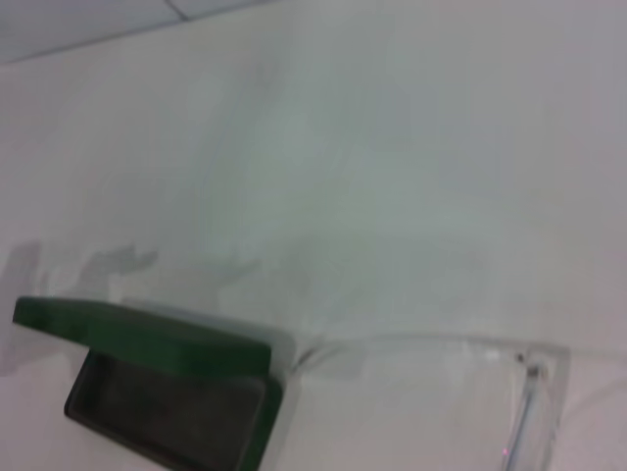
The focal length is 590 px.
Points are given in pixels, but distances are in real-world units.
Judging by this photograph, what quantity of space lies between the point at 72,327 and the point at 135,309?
0.094 metres

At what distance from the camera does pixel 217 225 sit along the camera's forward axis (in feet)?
1.371

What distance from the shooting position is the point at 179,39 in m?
0.566

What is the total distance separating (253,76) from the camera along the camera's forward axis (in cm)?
47.6

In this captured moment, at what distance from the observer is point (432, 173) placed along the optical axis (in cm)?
33.9

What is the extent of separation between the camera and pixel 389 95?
386 millimetres

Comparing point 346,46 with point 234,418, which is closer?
point 234,418

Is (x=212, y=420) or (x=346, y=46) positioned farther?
(x=346, y=46)

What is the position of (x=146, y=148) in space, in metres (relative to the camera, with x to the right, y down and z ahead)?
(-0.149, -0.076, 0.511)

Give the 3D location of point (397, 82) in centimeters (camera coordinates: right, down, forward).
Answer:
(5.0, -10.0, 38.7)

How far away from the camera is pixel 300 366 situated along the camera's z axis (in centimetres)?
32.8

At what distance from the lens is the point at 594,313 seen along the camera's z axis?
26.0 centimetres

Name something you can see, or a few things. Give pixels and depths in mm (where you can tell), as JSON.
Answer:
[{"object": "glasses", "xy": [460, 359]}, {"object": "case", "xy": [166, 398], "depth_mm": 366}]

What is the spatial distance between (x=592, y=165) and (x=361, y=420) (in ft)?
0.552

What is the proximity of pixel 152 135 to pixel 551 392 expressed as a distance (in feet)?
1.275

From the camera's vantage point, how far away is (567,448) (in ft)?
0.793

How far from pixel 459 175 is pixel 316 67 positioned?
0.536 ft

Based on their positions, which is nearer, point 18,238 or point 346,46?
point 346,46
